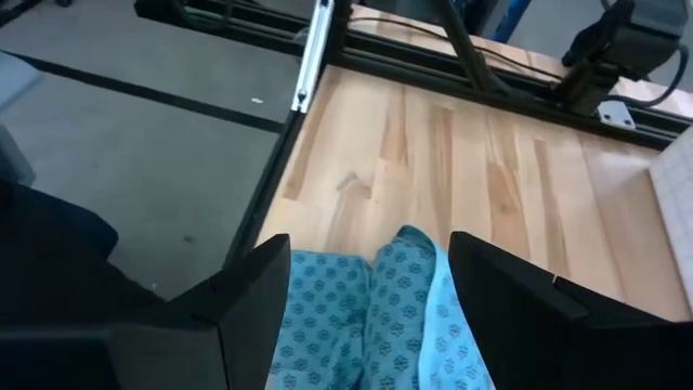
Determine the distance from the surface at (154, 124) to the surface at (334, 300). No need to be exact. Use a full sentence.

As the crow flies, the surface at (154, 124) to the surface at (334, 300) is 134 cm.

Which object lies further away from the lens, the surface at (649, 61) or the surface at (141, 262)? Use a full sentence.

Of the surface at (649, 61) and the surface at (141, 262), the more remote from the camera is the surface at (141, 262).

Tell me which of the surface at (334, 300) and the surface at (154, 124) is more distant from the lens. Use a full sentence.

Comparing the surface at (334, 300) with the surface at (154, 124), the object at greater depth is the surface at (154, 124).

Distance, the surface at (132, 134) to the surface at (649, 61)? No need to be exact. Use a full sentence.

distance from the surface at (132, 134) to the surface at (649, 61) is roughly 148 cm

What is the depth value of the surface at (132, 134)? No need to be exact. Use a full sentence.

The depth of the surface at (132, 134) is 132 cm.

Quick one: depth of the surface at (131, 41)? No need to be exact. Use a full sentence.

The surface at (131, 41) sits 162 cm from the camera.

